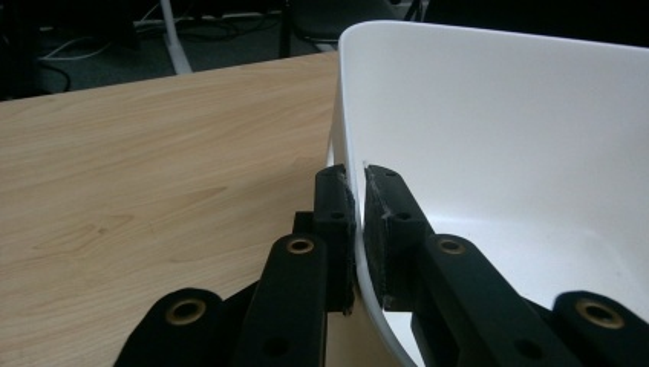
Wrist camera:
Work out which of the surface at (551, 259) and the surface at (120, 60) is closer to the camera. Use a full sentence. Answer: Between the surface at (120, 60) and the surface at (551, 259), the nearer to the camera turns out to be the surface at (551, 259).
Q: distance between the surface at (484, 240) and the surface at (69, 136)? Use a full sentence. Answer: The 3D distance between the surface at (484, 240) and the surface at (69, 136) comes to 0.37 metres.
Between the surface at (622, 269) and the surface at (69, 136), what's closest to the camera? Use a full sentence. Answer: In the comparison between the surface at (622, 269) and the surface at (69, 136), the closer to the camera is the surface at (622, 269).
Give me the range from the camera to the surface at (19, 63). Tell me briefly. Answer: The camera depth at the surface at (19, 63) is 1.30 metres.
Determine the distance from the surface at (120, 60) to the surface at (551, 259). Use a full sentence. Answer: The surface at (120, 60) and the surface at (551, 259) are 1.84 metres apart.
